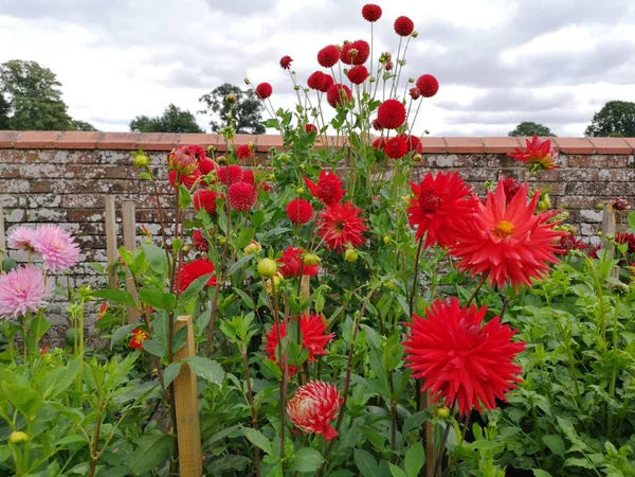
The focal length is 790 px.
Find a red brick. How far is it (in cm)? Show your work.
Pixel: (37, 140)
Endpoints: (14, 142), (58, 137)
Span in pixels = sqrt((58 - 14)**2 + (142 - 137)**2) = 44 px
Physical span ~ 27.7 cm
Depth = focal length * physical span / span in pixels = 790 * 27.7 / 44 = 497.3 cm
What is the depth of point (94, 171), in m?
4.850
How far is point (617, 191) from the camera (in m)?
5.030
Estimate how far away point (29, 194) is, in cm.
487.8
